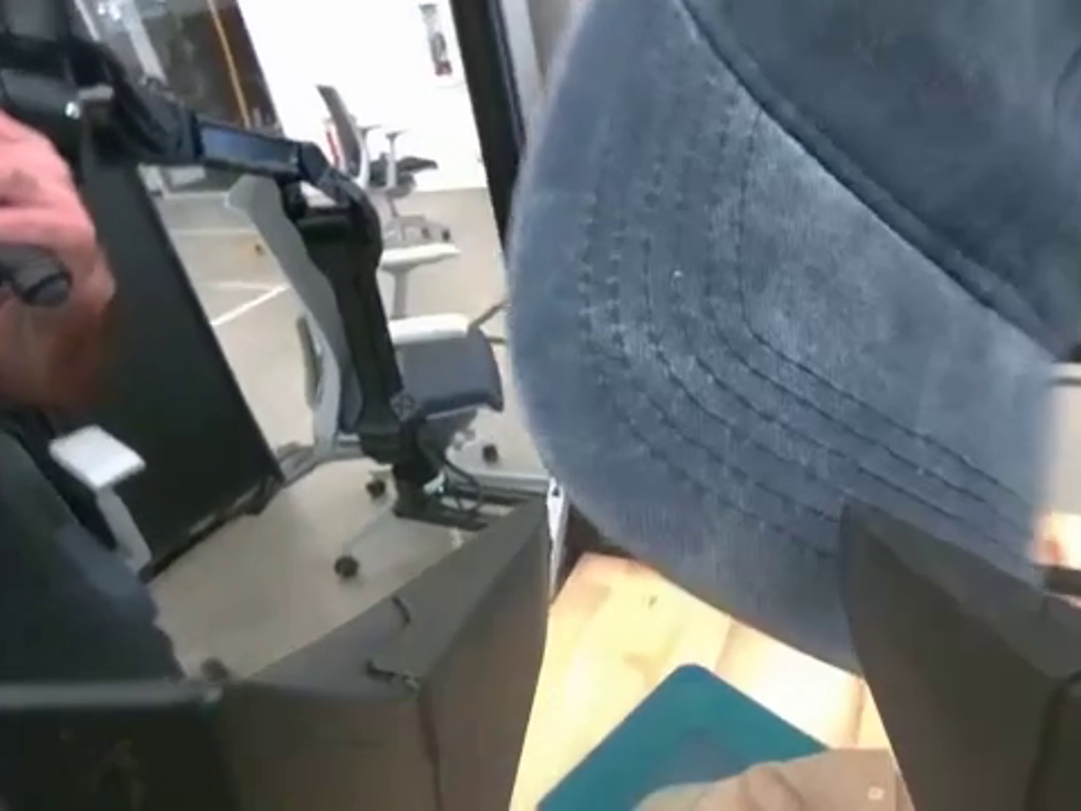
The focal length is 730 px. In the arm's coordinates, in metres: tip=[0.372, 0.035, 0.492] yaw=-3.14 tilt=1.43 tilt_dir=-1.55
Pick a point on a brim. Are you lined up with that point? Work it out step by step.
Brim: at (773, 429)
Spot straight below the gripper: (702, 544)
Gap right in the picture ~ 0.013 m
Gap up in the picture ~ 0.013 m
Picture right, in the arm's axes = (cos(yaw), sin(yaw)) = (cos(-3.14), sin(-3.14)) = (-1.000, -0.002)
Picture up, in the arm's axes = (-sin(yaw), cos(yaw)) = (0.002, -1.000)
Move = gap right * picture right + gap up * picture up = 0.013 * (-1.000, -0.002) + 0.013 * (0.002, -1.000) = (-0.013, -0.013) m
Target = tip + move = (0.372, 0.035) + (-0.013, -0.013) = (0.359, 0.022) m
Distance to move = sqrt((-0.013)**2 + (-0.013)**2) = 0.018 m
Lined up (within 0.02 m)? 0.018 < 0.02, so yes
